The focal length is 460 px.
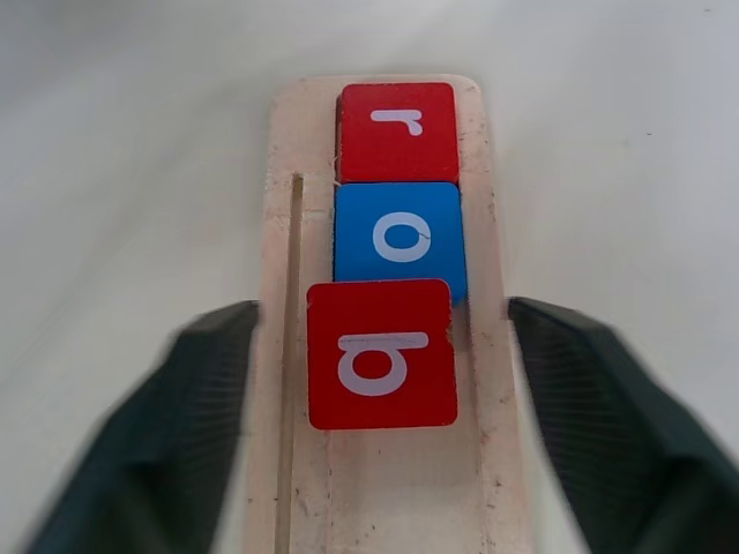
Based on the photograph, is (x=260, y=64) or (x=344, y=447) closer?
(x=344, y=447)

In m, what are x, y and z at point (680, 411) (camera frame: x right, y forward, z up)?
(0.045, 0.063, -0.019)

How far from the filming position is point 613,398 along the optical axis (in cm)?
6.5

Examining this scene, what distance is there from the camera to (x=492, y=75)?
13.9 centimetres

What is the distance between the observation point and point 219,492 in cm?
7.7

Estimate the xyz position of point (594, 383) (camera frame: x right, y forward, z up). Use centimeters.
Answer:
(3.5, 6.9, -1.6)

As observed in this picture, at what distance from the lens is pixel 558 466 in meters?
0.083

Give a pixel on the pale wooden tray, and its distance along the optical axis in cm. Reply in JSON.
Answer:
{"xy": [492, 381], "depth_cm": 10.5}

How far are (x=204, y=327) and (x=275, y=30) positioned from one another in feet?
0.353

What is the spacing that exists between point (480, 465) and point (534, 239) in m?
0.060

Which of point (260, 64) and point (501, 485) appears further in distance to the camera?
point (260, 64)

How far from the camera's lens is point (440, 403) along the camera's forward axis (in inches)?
3.67

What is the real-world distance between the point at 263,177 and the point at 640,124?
11.0cm

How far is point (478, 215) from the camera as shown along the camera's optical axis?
0.119 m

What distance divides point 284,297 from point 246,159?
4.5cm

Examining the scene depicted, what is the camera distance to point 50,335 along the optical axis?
12.1 cm

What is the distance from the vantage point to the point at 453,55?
5.60 inches
